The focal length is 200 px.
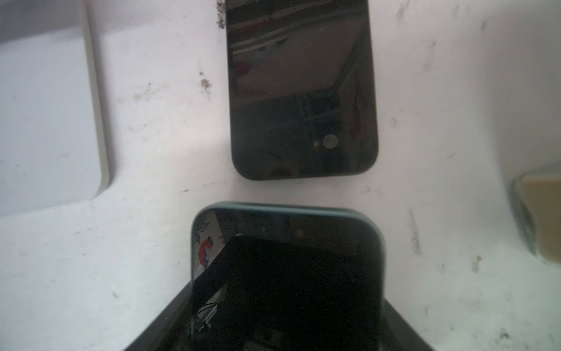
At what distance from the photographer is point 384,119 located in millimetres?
103

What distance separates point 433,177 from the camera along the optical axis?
0.102 meters

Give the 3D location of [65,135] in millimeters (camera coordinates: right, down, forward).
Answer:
(-107, -17, 99)

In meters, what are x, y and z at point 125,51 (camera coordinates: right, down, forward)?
(-0.082, -0.061, 0.105)

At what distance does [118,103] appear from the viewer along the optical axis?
103mm

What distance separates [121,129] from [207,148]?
4.6 cm

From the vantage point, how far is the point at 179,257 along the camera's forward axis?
10.0 centimetres

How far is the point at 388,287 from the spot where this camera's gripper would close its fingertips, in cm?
5.5

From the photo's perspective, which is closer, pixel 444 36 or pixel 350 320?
pixel 350 320

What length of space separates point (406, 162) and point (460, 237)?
0.145 ft

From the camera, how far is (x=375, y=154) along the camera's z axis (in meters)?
0.096

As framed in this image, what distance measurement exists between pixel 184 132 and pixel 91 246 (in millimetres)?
72

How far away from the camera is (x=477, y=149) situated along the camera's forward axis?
10.2cm

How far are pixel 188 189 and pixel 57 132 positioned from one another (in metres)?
0.071

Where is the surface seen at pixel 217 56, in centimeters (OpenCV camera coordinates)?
(-3.3, -5.8, 10.5)

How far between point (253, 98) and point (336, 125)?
43 mm

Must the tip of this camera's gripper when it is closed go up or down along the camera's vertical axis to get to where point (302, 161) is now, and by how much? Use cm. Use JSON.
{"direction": "up", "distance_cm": 5.6}

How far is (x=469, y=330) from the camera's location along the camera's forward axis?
0.098m

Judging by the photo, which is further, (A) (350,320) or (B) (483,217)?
(B) (483,217)

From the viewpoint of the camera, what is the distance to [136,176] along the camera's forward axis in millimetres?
102

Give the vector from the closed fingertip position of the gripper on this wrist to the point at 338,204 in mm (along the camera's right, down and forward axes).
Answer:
(30, -36, 6)

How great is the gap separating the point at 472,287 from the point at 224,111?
152mm

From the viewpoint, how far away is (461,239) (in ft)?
0.328

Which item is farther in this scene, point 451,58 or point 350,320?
point 451,58

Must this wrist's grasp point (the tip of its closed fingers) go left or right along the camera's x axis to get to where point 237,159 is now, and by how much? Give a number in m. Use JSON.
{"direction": "left", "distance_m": 0.021}
